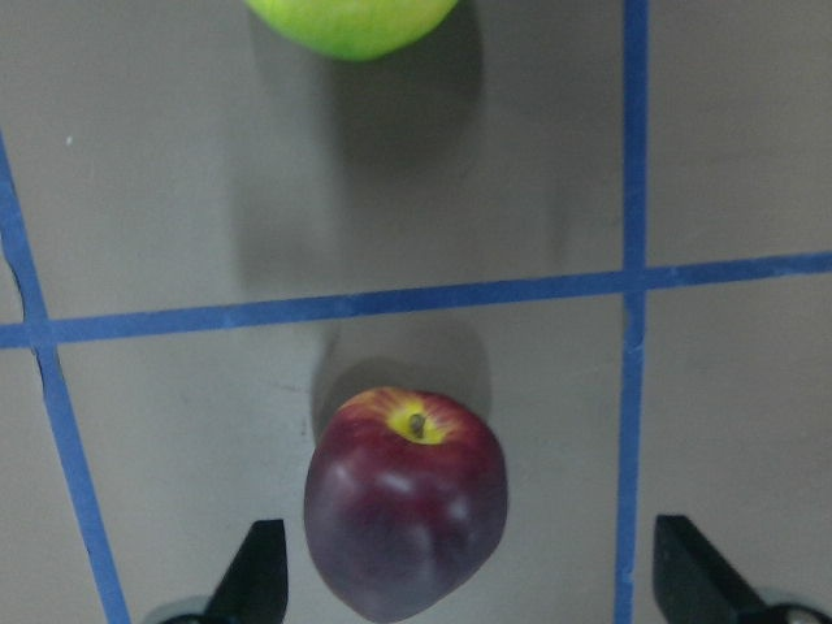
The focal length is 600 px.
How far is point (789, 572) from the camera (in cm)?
30.0
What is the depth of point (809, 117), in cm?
22.7
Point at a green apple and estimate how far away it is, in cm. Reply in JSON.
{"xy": [342, 29], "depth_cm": 17.4}
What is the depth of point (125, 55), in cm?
18.9
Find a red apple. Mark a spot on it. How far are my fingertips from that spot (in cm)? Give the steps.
Where the fingertips would meet: pixel (466, 530), depth ~ 16.0 cm
Red apple: pixel (406, 506), depth ~ 19.2 cm
Ahead = object depth - fingertip depth = 19.2 - 16.0 = 3.2 cm
Right of the fingertips ~ -1.7 cm
Down from the fingertips ~ 0.4 cm
Distance = sqrt(ahead**2 + right**2 + down**2) = sqrt(3.2**2 + (-1.7)**2 + 0.4**2) = 3.6 cm
